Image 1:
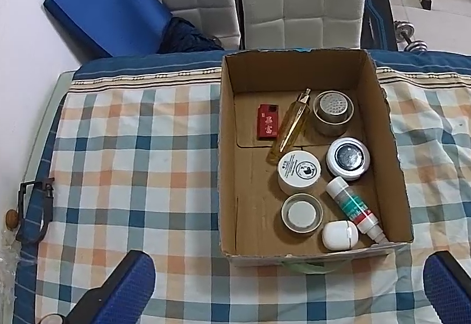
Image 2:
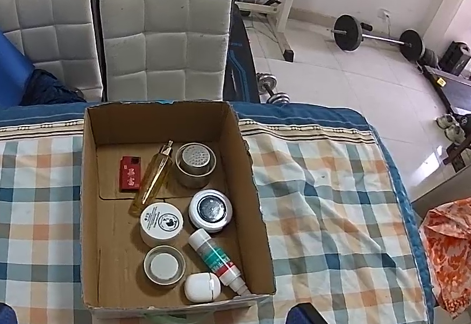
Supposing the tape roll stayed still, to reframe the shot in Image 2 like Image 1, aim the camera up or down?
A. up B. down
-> B
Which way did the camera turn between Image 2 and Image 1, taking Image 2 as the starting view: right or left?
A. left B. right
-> A
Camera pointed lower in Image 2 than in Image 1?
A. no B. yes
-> A
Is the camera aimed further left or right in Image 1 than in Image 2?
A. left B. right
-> A
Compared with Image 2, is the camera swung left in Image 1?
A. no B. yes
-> B
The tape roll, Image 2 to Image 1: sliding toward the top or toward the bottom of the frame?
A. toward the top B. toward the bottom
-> A
